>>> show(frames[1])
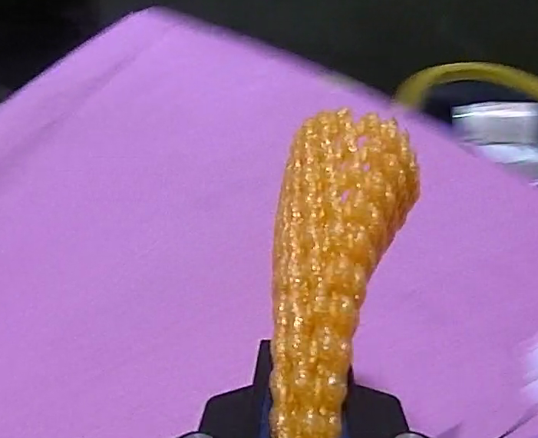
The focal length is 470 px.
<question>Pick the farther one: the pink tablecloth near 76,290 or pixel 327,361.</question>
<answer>the pink tablecloth near 76,290</answer>
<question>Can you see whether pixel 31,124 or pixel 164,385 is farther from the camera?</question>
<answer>pixel 31,124</answer>
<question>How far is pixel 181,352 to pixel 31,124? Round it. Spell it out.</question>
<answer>twenty-one centimetres</answer>
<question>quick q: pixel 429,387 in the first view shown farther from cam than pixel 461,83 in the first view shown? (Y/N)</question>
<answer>N</answer>
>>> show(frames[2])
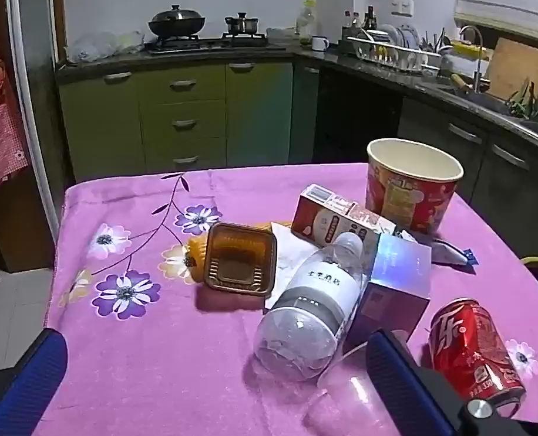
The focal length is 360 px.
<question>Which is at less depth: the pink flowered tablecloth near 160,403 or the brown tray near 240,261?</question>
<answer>the pink flowered tablecloth</answer>
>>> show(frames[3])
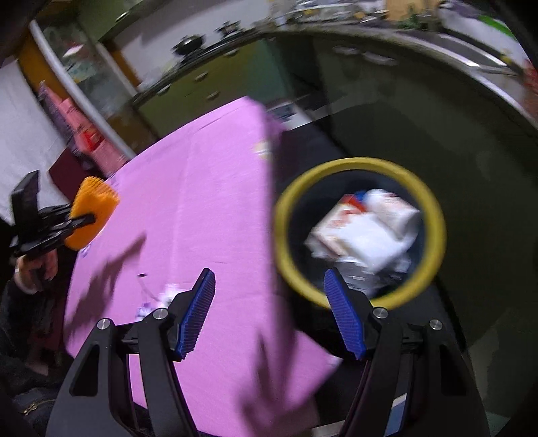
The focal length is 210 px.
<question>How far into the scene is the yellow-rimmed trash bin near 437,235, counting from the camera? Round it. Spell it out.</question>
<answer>twenty centimetres</answer>
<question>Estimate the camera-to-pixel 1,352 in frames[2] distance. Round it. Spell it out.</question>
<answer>ninety-eight centimetres</answer>
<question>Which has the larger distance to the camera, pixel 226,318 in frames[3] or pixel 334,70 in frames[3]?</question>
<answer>pixel 334,70 in frames[3]</answer>
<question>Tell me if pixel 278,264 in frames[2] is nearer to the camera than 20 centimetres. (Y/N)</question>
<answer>N</answer>
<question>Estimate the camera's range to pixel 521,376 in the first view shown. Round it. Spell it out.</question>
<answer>twenty-one centimetres</answer>
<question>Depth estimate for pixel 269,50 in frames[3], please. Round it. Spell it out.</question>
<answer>one hundred thirty-one centimetres</answer>
